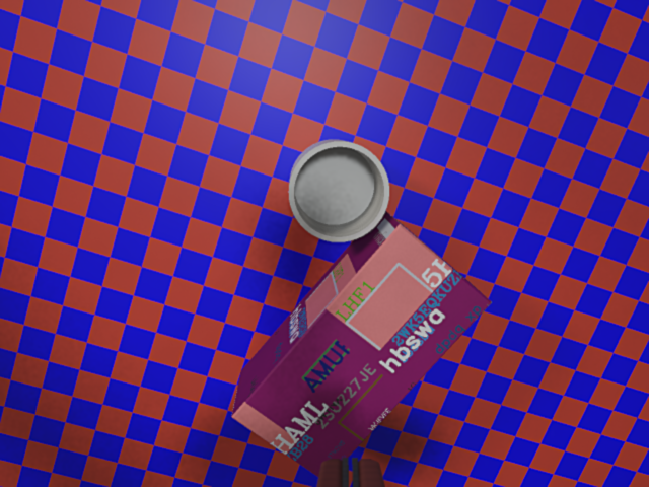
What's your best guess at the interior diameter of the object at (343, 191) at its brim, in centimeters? 3.9
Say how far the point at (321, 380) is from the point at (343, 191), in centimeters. 8.9
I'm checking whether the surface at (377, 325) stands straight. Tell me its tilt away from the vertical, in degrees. 90
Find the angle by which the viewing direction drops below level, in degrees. 76
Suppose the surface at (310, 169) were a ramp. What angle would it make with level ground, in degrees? 0
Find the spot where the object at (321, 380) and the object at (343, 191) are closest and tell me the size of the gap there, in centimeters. 0.4
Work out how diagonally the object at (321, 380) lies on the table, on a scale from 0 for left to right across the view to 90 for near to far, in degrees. 50
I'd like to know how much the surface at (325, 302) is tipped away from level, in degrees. 89
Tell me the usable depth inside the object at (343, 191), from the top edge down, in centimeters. 2.8
